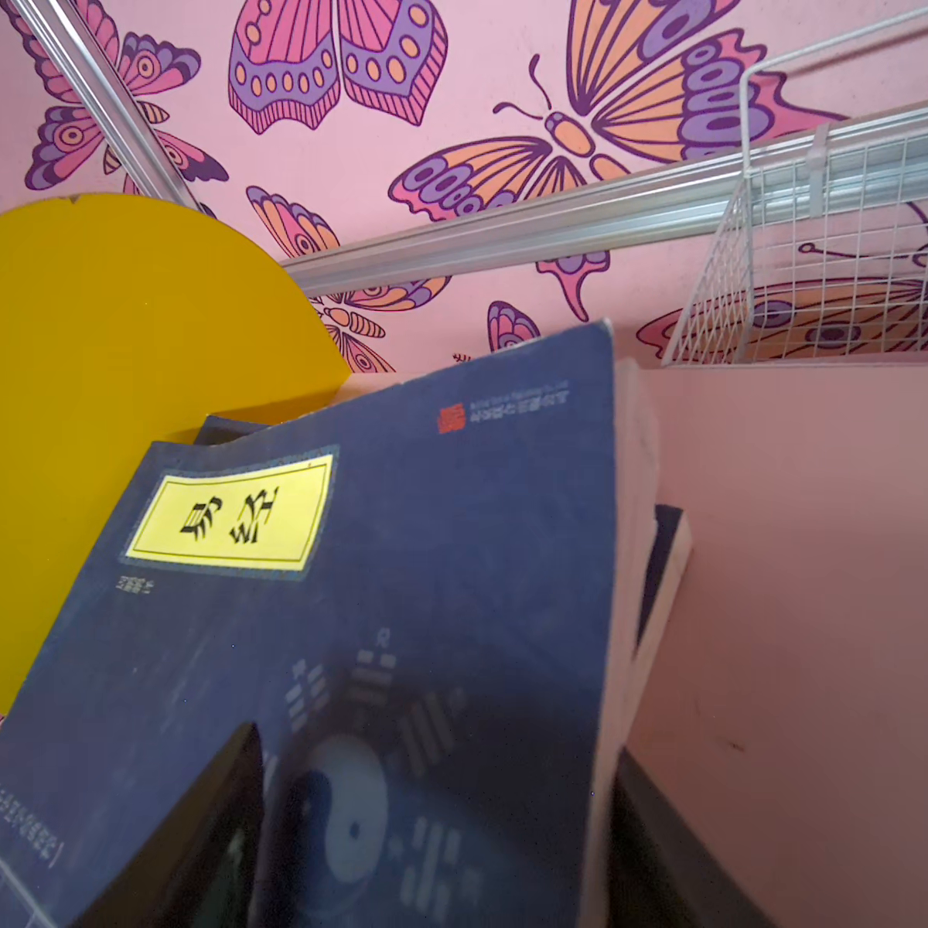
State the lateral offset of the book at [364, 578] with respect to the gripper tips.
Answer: Left 9 mm
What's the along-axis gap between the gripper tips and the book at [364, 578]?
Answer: 26 mm
